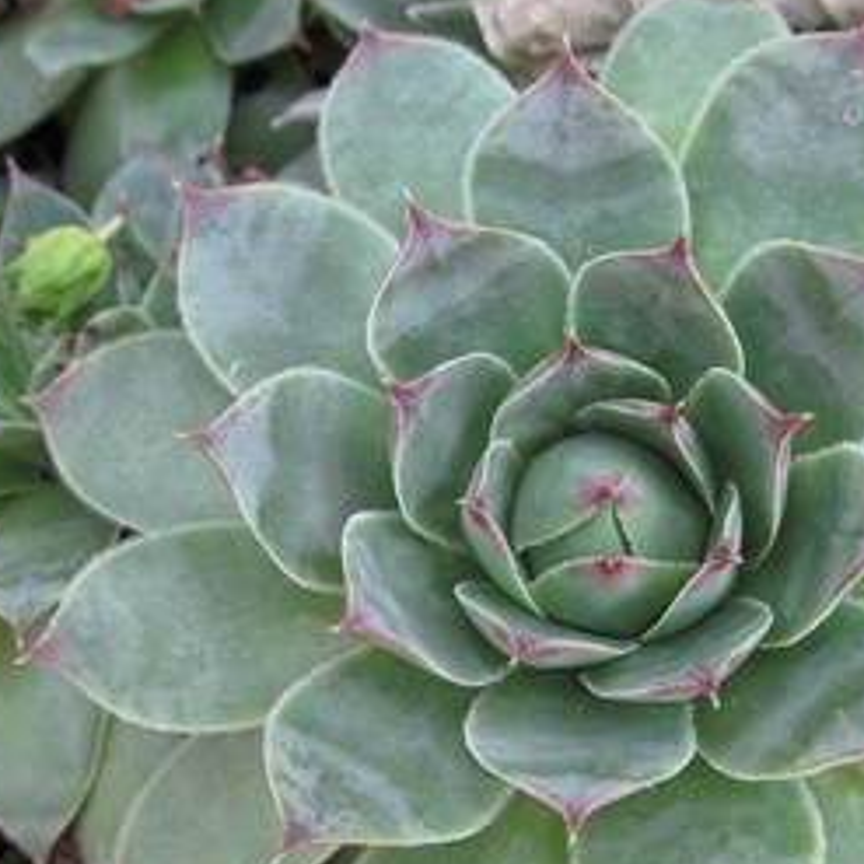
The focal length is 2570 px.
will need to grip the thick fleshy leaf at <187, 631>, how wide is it approx. 16 millimetres
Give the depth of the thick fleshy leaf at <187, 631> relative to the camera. approx. 201 millimetres
